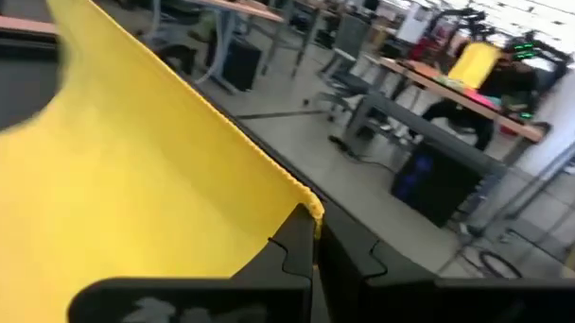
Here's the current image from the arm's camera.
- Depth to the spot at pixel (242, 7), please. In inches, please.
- 92.1 in
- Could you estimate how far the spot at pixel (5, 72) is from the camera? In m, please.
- 0.399 m
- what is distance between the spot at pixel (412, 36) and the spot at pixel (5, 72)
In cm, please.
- 313.1 cm
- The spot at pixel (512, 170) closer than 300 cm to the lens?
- yes
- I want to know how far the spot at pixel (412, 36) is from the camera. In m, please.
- 2.901 m
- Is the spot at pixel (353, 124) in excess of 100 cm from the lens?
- yes
